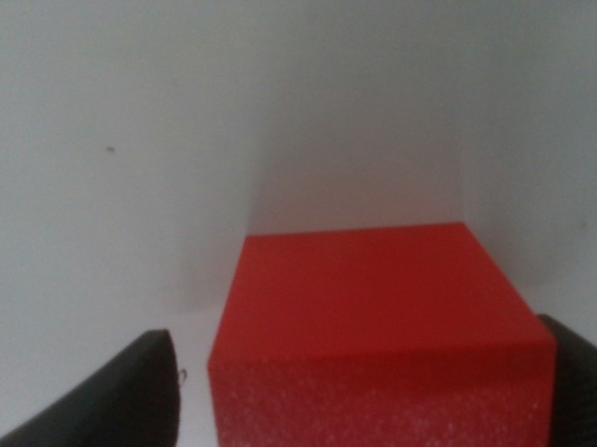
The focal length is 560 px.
(1) Where does the red cube lie vertically with respect to the gripper's line of approach, according to the wrist camera (m)? Roughly is fine.
Solution: up: 0.02 meters
